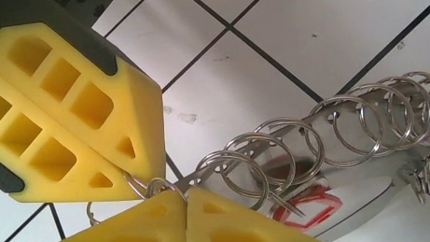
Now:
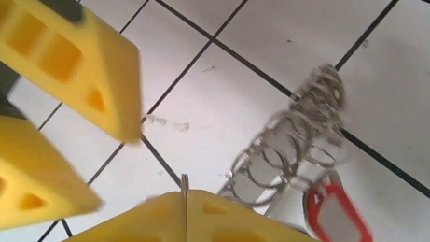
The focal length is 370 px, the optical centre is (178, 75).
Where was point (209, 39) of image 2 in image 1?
[225, 27]
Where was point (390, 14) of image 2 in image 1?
out of view
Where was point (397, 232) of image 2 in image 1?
out of view
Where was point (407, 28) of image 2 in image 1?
out of view
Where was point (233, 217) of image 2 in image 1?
on the gripper
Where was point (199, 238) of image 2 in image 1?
on the gripper
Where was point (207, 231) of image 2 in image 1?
on the gripper
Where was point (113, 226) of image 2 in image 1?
on the gripper
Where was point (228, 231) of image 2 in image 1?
on the gripper
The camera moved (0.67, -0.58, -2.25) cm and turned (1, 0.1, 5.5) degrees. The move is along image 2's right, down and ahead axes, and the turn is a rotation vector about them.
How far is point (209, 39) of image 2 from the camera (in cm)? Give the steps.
Match in image 1: (225, 27)
Lens distortion: small
Without the rotation = (225, 27) rotated by (-1, -0.1, -5.5) degrees = (220, 29)
Disparity in x = 220 − 209 = 11 px
Pixels from centre = 220 − 178 = 42 px
Depth = (focal length × move right − pixels from centre × move ahead) ÷ disparity = (370 × 0.67 − 42 × (-2.25)) ÷ 11 = (247.9 − (-94.5)) ÷ 11 = 342.4 ÷ 11 = 31.1 cm
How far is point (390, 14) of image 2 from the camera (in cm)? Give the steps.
Match in image 1: out of view, so can't triangulate
Depth by eye ≈ 24.2 cm
